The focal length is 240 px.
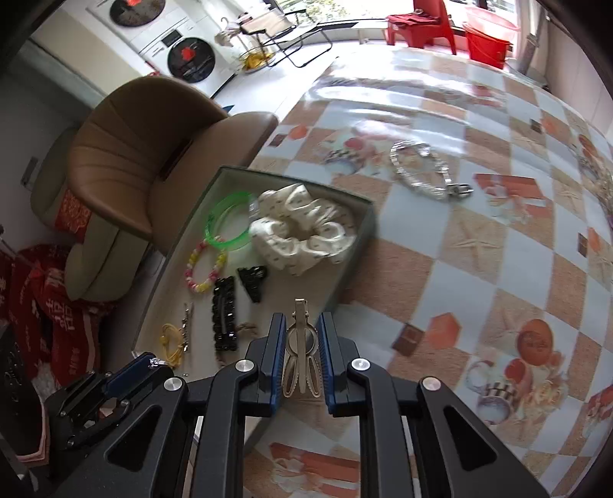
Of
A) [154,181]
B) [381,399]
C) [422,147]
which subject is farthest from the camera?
[154,181]

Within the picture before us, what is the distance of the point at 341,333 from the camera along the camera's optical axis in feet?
0.656

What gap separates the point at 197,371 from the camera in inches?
9.38

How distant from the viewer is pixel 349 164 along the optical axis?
0.251 metres

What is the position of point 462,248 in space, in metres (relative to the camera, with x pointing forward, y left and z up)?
(0.178, -0.147, 0.013)

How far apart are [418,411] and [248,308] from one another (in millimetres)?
199

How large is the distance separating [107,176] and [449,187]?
88.7 centimetres

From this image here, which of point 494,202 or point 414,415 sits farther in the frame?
point 494,202

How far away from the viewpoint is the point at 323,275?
0.218m

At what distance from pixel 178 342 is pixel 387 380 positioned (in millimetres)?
261

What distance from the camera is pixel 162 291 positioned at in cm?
27.4

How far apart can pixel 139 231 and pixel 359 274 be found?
65.2 cm

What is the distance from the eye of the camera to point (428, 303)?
179mm

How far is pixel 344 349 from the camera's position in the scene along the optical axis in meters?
0.088

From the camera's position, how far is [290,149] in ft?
0.960

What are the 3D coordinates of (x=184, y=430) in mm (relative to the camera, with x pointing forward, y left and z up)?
(56, 38, -55)

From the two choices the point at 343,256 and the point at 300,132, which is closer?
the point at 343,256

